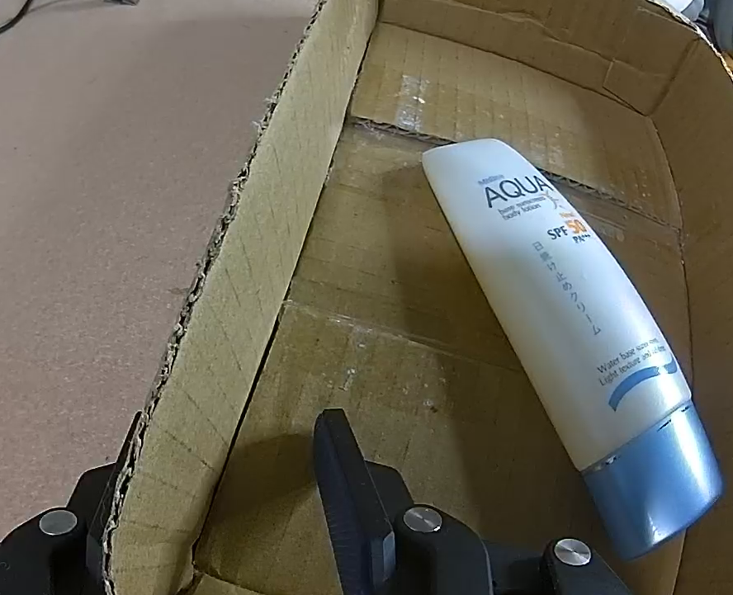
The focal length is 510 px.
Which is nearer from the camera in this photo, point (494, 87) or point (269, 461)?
point (269, 461)

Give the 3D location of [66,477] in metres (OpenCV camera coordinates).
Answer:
(-0.081, 0.052, 0.117)

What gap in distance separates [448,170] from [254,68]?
0.10 meters

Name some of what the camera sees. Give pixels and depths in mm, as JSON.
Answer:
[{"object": "sunscreen tube", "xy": [556, 308], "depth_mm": 131}, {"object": "cardboard box", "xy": [251, 209], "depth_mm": 97}]

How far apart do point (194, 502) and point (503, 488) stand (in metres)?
0.08

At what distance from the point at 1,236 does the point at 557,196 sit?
0.19 metres

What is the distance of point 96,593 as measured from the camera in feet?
0.19

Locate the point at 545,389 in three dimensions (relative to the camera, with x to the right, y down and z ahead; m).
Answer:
(0.049, 0.024, 0.130)

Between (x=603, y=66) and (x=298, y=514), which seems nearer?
(x=298, y=514)

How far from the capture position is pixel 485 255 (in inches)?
5.54

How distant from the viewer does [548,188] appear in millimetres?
159

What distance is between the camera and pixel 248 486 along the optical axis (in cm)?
12.0

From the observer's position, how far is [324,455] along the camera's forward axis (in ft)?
0.36

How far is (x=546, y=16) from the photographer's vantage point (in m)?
0.21

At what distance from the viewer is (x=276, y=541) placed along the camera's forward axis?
11.6 cm

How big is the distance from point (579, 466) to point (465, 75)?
0.548ft

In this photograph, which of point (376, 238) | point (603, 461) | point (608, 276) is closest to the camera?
point (603, 461)

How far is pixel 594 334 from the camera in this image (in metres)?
0.13
